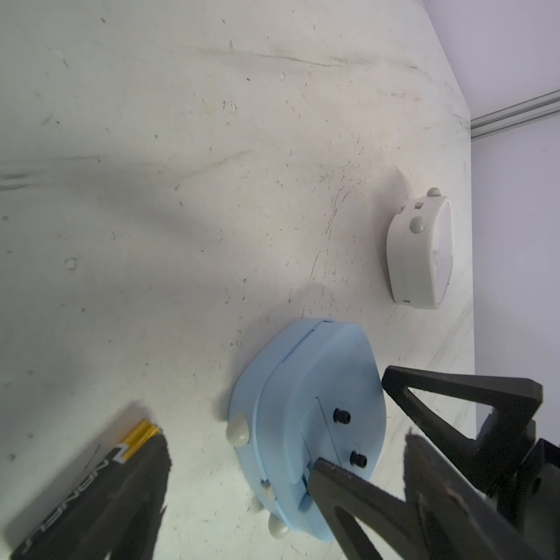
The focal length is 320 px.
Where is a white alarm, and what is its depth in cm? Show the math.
Position in the image: (419, 234)
Edges: (419, 198), (419, 308)
Size in pixels = 308 − 198 = 110 px
Actual size ≈ 9.7 cm
Depth = focal length × actual size ÷ size in pixels = 320 × 9.7 ÷ 110 = 28.2 cm
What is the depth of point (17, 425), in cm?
9.9
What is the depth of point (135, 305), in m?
0.128
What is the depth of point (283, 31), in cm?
20.7
